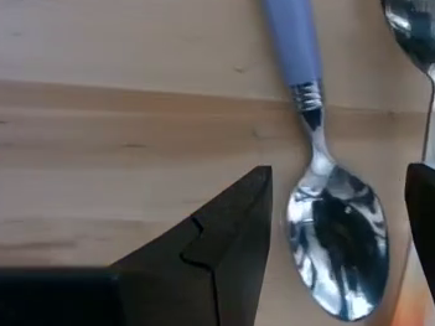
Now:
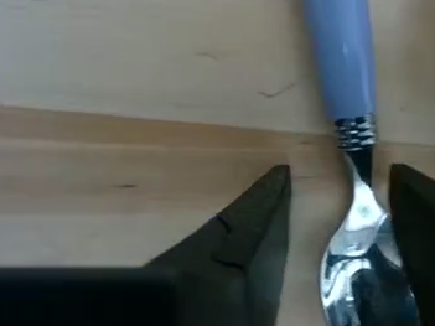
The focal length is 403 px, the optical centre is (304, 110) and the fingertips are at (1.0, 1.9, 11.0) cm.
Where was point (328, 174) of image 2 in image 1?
[290, 134]
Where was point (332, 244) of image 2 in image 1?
[296, 190]
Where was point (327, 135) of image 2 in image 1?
[287, 102]
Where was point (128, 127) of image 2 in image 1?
[133, 98]
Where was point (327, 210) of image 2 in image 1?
[291, 164]
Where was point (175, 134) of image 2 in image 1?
[169, 103]
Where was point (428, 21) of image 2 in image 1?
[361, 8]
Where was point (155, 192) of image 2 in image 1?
[156, 152]
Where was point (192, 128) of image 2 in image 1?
[182, 98]
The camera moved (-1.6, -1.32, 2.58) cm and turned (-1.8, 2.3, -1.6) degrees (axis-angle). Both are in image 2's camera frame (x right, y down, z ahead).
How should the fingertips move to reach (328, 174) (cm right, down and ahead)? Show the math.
Same point in image 1: (290, 134)
Lens distortion: small
Without the rotation = (290, 134) rotated by (1.8, -2.3, 1.6) degrees = (273, 121)
Parallax in x = 273 - 328 = -55 px
Pixels from centre = 273 - 304 = -31 px
Depth = (focal length * move right - pixels from centre * move ahead) / parallax = (403 * (-1.6) - (-31) * 2.58) / (-55) = (-644.8 - (-79.98)) / (-55) = -564.82 / (-55) = 10.3 cm
Right of the camera = (x - centre x) * depth / focal length = (328 - 304) * 10.3 / 403 = 0.6 cm
Down from the camera = (y - centre y) * depth / focal length = (174 - 110) * 10.3 / 403 = 1.6 cm
Offset = (right, down, depth) - fingertips = (0.6, 1.6, 10.3) - (1.0, 1.9, 11.0) = (-0.4, -0.3, -0.7) cm
Would the fingertips close on that exact spot? yes
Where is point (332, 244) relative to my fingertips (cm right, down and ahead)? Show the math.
Same point in image 1: (296, 190)
Lens distortion: small
Without the rotation = (296, 190) rotated by (1.8, -2.3, 1.6) degrees = (278, 177)
Parallax in y = 177 - 244 = -67 px
Pixels from centre = 177 - 110 = 67 px
Depth = (focal length * move down - pixels from centre * move ahead) / parallax = (403 * (-1.32) - 67 * 2.58) / (-67) = (-531.96 - 172.86) / (-67) = -704.82 / (-67) = 10.5 cm
Right of the camera = (x - centre x) * depth / focal length = (332 - 304) * 10.5 / 403 = 0.7 cm
Down from the camera = (y - centre y) * depth / focal length = (244 - 110) * 10.5 / 403 = 3.5 cm
Offset = (right, down, depth) - fingertips = (0.7, 3.5, 10.5) - (1.0, 1.9, 11.0) = (-0.3, 1.6, -0.5) cm
Would the fingertips close on that exact spot? maybe
